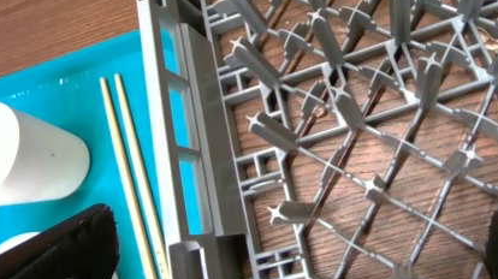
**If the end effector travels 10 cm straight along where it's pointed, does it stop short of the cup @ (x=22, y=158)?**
Yes

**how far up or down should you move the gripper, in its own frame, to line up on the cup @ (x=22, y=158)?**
9.2 cm down

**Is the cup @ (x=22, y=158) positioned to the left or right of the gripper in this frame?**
Left

